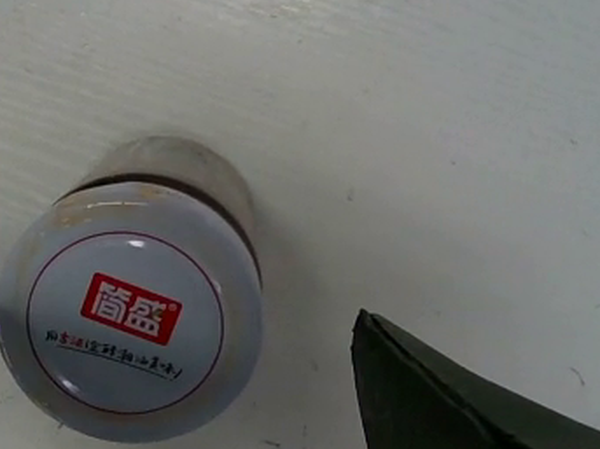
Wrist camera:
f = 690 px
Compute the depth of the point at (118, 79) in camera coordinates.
The point at (118, 79) sits about 226 mm away.
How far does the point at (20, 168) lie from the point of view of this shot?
Maybe 230 mm.
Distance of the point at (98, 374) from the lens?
That's 150 mm.
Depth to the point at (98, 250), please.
It's about 143 mm away.
